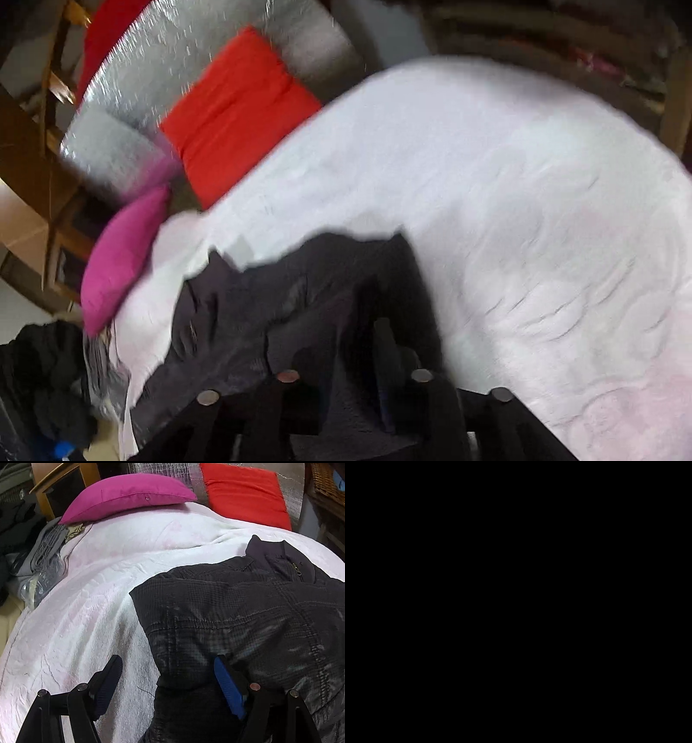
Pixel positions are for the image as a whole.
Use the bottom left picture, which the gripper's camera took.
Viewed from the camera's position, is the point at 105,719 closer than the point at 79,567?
Yes

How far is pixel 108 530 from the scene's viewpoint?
0.362m

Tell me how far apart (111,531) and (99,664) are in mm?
355

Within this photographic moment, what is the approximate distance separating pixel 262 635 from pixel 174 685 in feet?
0.292

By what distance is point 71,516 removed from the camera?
0.314 meters

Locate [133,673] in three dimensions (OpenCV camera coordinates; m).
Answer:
(-0.043, 0.076, 0.146)

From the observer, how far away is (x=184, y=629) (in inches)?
4.99

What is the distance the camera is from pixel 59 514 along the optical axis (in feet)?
1.743

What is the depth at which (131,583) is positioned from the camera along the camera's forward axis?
0.838ft

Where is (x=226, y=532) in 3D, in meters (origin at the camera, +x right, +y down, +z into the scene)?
(0.147, -0.195, 0.362)

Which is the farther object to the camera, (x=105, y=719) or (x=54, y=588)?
(x=54, y=588)

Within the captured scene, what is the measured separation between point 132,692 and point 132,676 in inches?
0.73

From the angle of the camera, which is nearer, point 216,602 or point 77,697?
point 77,697

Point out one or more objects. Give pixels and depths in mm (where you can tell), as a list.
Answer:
- red cushion [243, 491]
- magenta pillow [126, 496]: 297 mm
- wicker basket [331, 483]
- dark checked jacket [252, 621]: 124 mm
- white bedspread [82, 621]: 207 mm
- silver padded panel [167, 465]

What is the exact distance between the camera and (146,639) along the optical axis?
17.4cm

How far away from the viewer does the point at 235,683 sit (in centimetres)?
7.2

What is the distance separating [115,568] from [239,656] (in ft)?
0.974

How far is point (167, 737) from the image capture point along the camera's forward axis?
0.240 feet
